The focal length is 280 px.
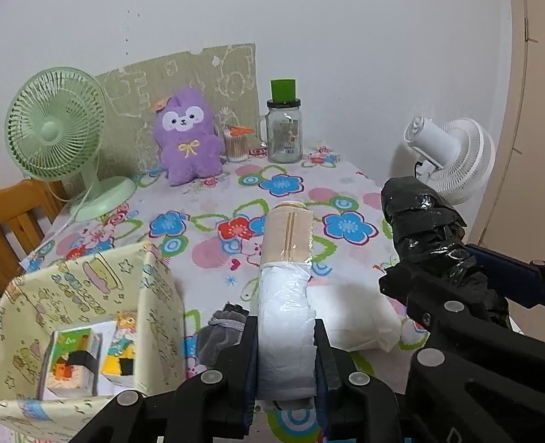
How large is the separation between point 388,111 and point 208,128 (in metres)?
0.55

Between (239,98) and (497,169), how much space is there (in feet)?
3.69

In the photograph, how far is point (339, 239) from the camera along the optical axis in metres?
0.37

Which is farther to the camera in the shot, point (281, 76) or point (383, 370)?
point (281, 76)

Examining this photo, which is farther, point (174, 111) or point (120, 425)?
point (174, 111)

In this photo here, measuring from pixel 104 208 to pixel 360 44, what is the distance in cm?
75.4

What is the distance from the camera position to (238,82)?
0.61 m

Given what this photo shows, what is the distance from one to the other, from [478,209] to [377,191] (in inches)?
40.16

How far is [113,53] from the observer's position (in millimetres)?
478

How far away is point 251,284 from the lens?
0.31 meters

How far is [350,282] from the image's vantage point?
0.998ft

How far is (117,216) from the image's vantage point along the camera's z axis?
0.48 metres

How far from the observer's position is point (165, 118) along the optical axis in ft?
1.78

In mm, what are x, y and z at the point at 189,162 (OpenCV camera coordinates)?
(-171, -125, 544)

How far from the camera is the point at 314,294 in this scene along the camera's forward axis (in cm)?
25.9

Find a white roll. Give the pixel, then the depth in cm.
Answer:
(285,335), 9.5 cm

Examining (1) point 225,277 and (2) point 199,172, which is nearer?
(1) point 225,277

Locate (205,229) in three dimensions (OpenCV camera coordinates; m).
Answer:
(-0.101, 0.012, 0.409)
